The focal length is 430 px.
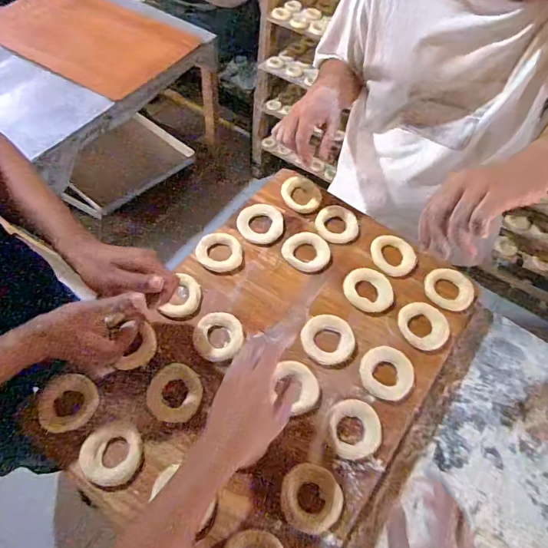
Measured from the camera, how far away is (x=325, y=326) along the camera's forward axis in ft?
2.20

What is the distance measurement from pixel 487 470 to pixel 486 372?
0.16m

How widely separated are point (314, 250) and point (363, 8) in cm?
43.4

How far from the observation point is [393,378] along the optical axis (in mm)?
636

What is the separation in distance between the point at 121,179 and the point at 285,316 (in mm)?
1317

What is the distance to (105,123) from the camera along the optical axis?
1.33 meters

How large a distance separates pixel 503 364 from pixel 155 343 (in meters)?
0.57

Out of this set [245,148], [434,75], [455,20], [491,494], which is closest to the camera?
[491,494]

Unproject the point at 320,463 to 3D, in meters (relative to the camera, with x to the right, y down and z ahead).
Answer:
(0.061, 0.247, 0.560)

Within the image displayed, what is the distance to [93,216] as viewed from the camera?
1.65 metres

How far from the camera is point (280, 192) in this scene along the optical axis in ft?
2.64

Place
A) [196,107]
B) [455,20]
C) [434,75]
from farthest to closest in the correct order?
[196,107] → [434,75] → [455,20]

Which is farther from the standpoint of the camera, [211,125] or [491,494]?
[211,125]

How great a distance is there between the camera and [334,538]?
0.52 meters

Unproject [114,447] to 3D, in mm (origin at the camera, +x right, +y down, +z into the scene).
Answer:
(-206, 225, 556)

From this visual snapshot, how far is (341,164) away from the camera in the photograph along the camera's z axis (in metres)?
1.09

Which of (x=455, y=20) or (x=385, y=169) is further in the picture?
(x=385, y=169)

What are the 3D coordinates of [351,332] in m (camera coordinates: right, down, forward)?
(0.120, 0.092, 0.669)

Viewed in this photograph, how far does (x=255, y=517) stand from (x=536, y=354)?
1.800 feet

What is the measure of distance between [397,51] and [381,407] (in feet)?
2.00

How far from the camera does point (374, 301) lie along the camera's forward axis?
705mm

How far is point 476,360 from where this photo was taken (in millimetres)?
729
